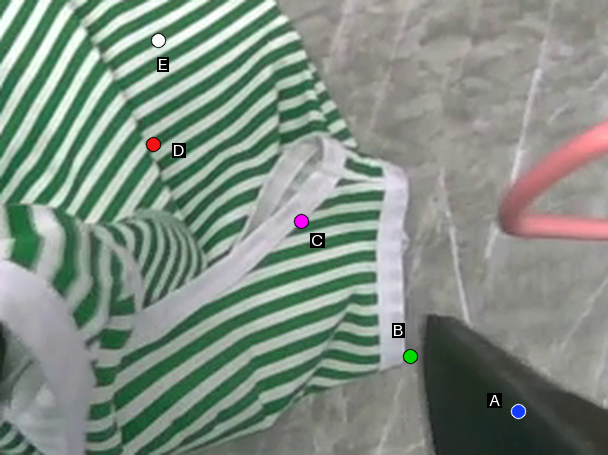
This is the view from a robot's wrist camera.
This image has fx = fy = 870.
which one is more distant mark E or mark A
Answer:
mark E
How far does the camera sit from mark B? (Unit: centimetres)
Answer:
41.3
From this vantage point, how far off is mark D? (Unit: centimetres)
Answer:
35.9
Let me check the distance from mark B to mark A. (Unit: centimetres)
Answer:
31.7
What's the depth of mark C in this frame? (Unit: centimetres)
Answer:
36.1
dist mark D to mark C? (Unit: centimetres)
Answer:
7.0
